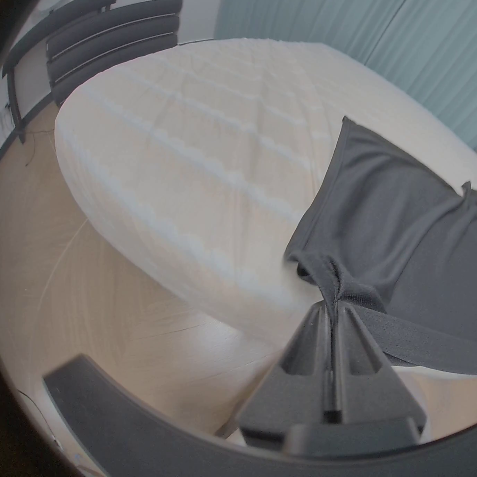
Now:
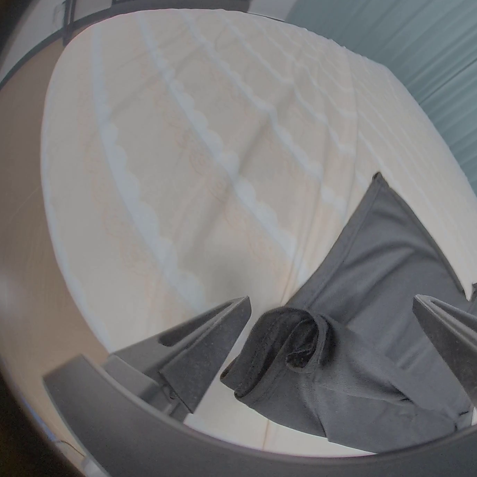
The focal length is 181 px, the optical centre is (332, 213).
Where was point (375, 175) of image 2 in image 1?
[343, 119]
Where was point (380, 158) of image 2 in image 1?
[343, 109]
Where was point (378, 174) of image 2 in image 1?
[345, 117]
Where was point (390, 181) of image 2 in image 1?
[356, 121]
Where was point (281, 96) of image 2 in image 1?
[258, 89]
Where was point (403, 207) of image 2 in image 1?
[371, 134]
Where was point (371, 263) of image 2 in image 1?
[361, 165]
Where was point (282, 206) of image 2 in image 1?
[291, 144]
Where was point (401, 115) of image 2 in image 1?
[349, 78]
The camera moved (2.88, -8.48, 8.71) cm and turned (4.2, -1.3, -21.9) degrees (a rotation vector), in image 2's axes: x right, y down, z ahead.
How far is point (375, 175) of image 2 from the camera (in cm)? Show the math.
In image 1: (343, 119)
Lens distortion: too large to triangulate
Estimated depth ~ 26.2 cm
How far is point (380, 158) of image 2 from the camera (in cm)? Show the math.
In image 1: (343, 109)
Lens distortion: too large to triangulate
Estimated depth ~ 30.2 cm
